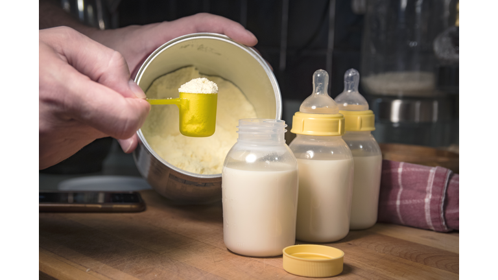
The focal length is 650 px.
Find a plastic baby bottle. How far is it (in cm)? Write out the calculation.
Pixel: (321, 166)
Opposite edges: (318, 70), (325, 242)
Size in the image = √((325 − 318)² + (242 − 70)²) = 172 px
Real size ≈ 13.7 cm
Depth = focal length × real size / size in the image = 650 × 13.7 / 172 = 51.8 cm
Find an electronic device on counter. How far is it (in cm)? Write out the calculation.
Pixel: (90, 202)
Opposite edges: (39, 201), (144, 203)
Size in the image = √((144 − 39)² + (203 − 201)²) = 105 px
Real size ≈ 9.8 cm
Depth = focal length × real size / size in the image = 650 × 9.8 / 105 = 60.7 cm
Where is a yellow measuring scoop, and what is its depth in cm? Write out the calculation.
Pixel: (194, 112)
Opposite edges: (147, 98), (215, 122)
Size in the image = √((215 − 147)² + (122 − 98)²) = 72 px
Real size ≈ 5.4 cm
Depth = focal length × real size / size in the image = 650 × 5.4 / 72 = 48.8 cm
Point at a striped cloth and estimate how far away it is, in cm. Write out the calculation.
Pixel: (419, 196)
Opposite edges: (380, 183), (458, 209)
Size in the image = √((458 − 380)² + (209 − 183)²) = 82 px
Real size ≈ 7.3 cm
Depth = focal length × real size / size in the image = 650 × 7.3 / 82 = 57.9 cm
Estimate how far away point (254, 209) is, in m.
0.483
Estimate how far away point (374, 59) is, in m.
0.817
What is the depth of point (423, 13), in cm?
78.5
